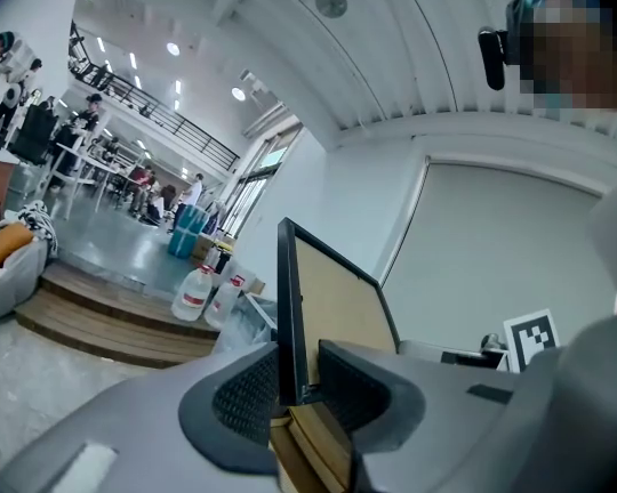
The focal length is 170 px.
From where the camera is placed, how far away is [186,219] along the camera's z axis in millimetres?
2402

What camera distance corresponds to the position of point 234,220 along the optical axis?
4298mm

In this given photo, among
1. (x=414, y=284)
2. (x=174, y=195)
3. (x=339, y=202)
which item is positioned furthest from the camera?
(x=174, y=195)

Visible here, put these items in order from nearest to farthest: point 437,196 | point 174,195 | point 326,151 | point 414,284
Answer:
1. point 414,284
2. point 437,196
3. point 326,151
4. point 174,195

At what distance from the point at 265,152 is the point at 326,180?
4804mm

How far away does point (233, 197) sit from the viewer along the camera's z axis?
523.1 cm

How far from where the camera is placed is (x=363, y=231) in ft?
4.430

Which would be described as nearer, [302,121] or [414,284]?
[414,284]

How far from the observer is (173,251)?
7.705 ft

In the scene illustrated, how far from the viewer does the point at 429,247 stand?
117.2 centimetres

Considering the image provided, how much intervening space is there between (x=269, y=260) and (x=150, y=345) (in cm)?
144.8

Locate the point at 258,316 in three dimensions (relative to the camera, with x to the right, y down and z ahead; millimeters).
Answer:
(-267, 381, 866)

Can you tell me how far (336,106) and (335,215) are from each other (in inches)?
53.16

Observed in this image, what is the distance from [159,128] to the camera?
4.150m

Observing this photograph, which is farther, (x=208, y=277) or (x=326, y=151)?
(x=326, y=151)

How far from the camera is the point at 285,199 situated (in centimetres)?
240.7

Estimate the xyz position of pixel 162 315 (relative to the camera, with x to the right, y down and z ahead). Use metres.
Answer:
(-1.226, 0.571, 1.110)

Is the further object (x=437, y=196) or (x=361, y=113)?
(x=361, y=113)

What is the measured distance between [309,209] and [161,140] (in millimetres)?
6471

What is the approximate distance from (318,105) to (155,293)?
267.0 cm

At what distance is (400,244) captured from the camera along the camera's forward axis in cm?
132.1

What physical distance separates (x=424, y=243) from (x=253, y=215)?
2549 millimetres

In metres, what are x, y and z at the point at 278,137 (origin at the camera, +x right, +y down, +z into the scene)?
(-1.002, -3.815, 5.467)
